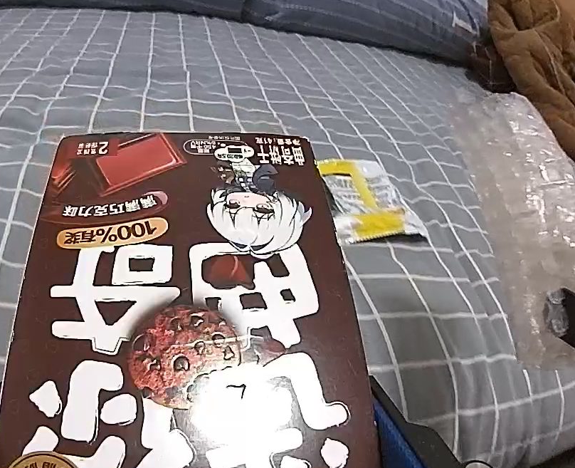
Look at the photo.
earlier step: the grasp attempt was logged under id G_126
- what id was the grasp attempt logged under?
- it was logged under G_126.
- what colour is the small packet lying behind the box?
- it's yellow and white.
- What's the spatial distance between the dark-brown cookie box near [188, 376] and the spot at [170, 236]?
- 41 millimeters
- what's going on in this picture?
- a cookie box with chinese writing and a cartoon character is held upside down over a bed with checked bedding, with a small packet, some bubble wrap and a brown fuzzy cloth nearby.
